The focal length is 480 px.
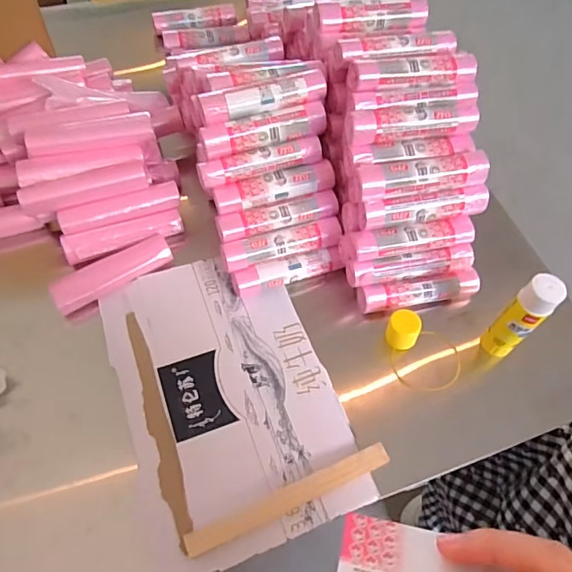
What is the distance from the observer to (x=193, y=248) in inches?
21.75

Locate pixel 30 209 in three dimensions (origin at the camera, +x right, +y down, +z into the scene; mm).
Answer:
(-248, -74, 462)

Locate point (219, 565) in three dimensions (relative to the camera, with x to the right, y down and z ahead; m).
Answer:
(-0.050, 0.210, 0.357)

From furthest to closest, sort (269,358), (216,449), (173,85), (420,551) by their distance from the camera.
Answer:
(173,85) > (269,358) > (216,449) > (420,551)

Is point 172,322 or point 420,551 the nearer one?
point 420,551

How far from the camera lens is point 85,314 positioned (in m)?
0.466

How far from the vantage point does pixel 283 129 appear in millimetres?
457

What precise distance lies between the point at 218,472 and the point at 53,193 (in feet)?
1.015

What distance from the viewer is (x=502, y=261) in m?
0.535

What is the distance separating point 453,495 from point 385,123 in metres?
0.409

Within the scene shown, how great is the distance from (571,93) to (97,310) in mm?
1455

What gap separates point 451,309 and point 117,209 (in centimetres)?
36.1

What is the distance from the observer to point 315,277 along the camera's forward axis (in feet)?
1.677

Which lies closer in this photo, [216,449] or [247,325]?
[216,449]

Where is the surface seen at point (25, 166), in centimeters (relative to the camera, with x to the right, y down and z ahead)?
(-25.5, -11.7, 46.7)

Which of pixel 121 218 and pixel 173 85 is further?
pixel 173 85

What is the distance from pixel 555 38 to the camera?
1.483 m

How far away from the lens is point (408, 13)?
1.635 ft

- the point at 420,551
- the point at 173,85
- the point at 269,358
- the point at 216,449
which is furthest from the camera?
the point at 173,85

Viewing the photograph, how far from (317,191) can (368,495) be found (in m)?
0.287

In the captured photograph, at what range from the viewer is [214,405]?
425mm

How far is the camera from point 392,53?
457mm

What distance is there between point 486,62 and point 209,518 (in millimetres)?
1578
